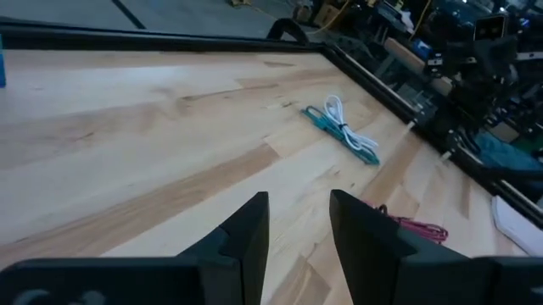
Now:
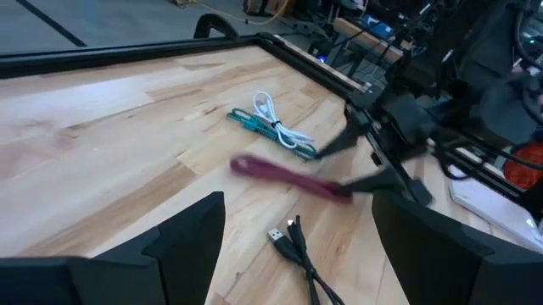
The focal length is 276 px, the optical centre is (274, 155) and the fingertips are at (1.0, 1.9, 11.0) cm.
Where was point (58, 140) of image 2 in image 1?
[178, 106]
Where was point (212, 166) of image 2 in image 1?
[291, 152]
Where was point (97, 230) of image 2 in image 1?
[211, 183]
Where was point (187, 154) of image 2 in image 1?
[271, 138]
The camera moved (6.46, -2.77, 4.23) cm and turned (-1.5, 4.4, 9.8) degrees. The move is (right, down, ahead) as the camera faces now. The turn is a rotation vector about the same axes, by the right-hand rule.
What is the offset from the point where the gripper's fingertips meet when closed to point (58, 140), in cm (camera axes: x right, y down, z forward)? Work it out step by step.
Same point in image 1: (178, 106)
Lens distortion: small
Corrected for the turn = (178, 106) rotated by (1.5, -4.4, -9.8) degrees = (145, 116)
Parallax in x = 145 - 58 = 87 px
Pixels from centre = 145 - 274 = -129 px
Depth = (focal length * move right - pixels from centre * move ahead) / parallax = (276 * 6.46 - (-129) * 4.23) / 87 = (1782.96 - (-545.67)) / 87 = 2328.63 / 87 = 26.8 cm
Right of the camera ≈ -21.2 cm
Down from the camera ≈ -1.5 cm
Offset = (right, down, depth) - fingertips = (-21.2, -1.5, 26.8) - (1.0, 1.9, 11.0) = (-22.2, -3.4, 15.8) cm
Would the fingertips close on that exact spot? no
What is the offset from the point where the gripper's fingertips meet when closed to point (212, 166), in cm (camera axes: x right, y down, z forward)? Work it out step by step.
Same point in image 1: (291, 152)
Lens distortion: small
Corrected for the turn = (291, 152) rotated by (1.5, -4.4, -9.8) degrees = (269, 144)
Parallax in x = 269 - 212 = 57 px
Pixels from centre = 269 - 274 = -5 px
Depth = (focal length * move right - pixels from centre * move ahead) / parallax = (276 * 6.46 - (-5) * 4.23) / 57 = (1782.96 - (-21.15)) / 57 = 1804.11 / 57 = 31.7 cm
Right of the camera = (x - centre x) * depth / focal length = (212 - 274) * 31.7 / 276 = -7.1 cm
Down from the camera = (y - centre y) * depth / focal length = (166 - 155) * 31.7 / 276 = 1.3 cm
Offset = (right, down, depth) - fingertips = (-7.1, 1.3, 31.7) - (1.0, 1.9, 11.0) = (-8.1, -0.6, 20.7) cm
Would the fingertips close on that exact spot? no
